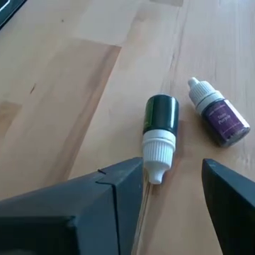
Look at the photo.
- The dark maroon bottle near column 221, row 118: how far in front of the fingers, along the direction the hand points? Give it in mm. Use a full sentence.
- The forward distance from the fingertips along the gripper's pointing direction to the dark maroon bottle near column 221, row 118 is 28 mm.
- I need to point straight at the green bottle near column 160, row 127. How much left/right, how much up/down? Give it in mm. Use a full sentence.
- Before approaching the green bottle near column 160, row 127, the arm must first move 7 mm to the left and 13 mm up.
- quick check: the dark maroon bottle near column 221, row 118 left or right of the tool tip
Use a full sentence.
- Measured against the claw, the dark maroon bottle near column 221, row 118 lies right.
